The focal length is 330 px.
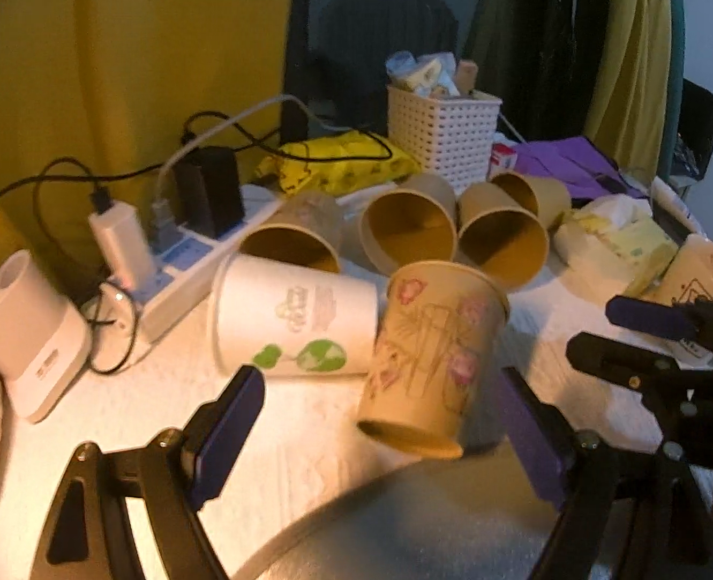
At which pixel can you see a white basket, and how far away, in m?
(442, 131), 0.287 m

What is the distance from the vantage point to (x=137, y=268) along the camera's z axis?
7.71 inches

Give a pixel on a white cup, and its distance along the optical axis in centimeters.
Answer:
[292,324], 15.7 centimeters

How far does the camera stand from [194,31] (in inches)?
6.39

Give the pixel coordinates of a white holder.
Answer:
[23,334]

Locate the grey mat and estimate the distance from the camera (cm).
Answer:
[405, 543], 11.8 cm

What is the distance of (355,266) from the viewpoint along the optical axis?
26.6cm

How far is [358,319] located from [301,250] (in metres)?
0.08

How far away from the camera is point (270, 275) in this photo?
6.45 inches

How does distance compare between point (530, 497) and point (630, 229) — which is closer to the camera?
point (530, 497)

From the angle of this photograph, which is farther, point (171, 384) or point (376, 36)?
point (376, 36)

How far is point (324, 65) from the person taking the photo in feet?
1.18

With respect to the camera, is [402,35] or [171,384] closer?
[171,384]

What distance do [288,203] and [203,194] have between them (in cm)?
6.9

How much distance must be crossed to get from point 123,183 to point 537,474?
295mm

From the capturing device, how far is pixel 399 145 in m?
0.34

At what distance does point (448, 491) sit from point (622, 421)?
0.13 m

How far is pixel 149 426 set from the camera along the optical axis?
6.27 inches

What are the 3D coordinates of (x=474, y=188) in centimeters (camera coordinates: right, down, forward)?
(10.0, -8.6, 25.8)

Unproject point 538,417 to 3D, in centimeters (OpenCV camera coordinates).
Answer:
(5.1, 3.7, 7.8)

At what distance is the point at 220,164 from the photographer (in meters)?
0.22
